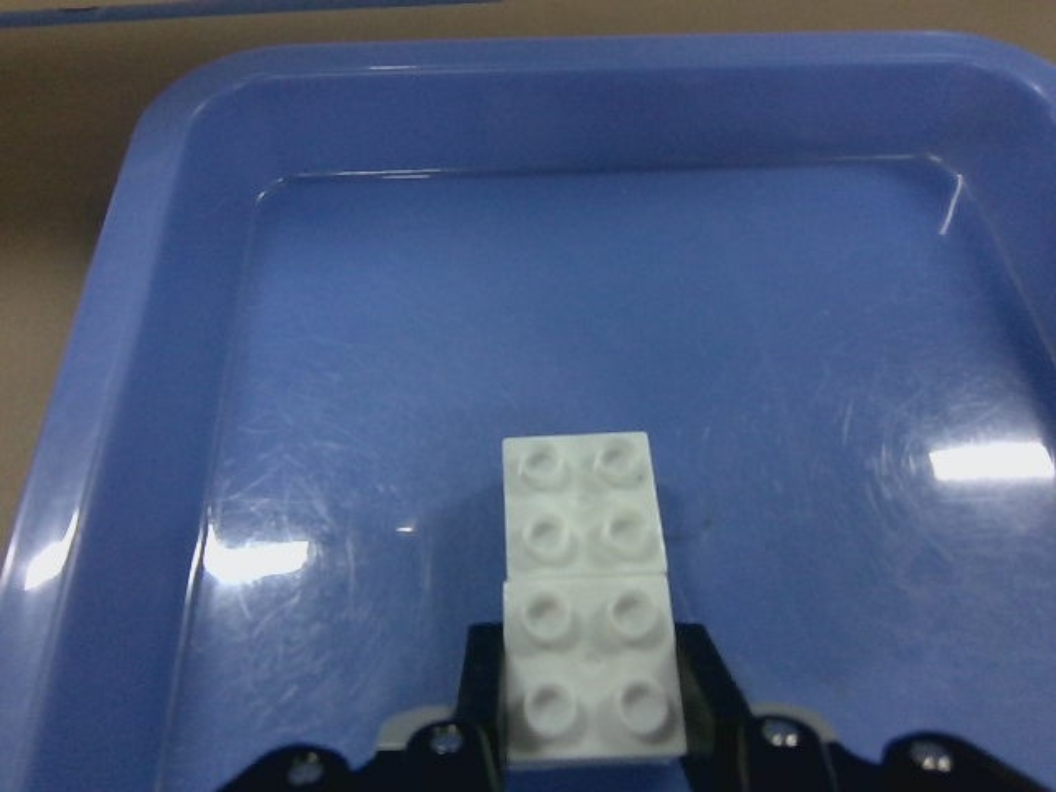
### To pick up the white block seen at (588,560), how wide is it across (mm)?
Approx. 32 mm

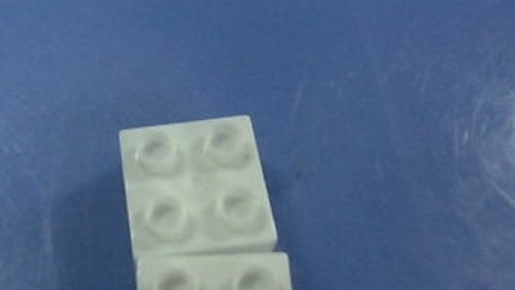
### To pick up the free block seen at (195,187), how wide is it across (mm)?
Approx. 31 mm

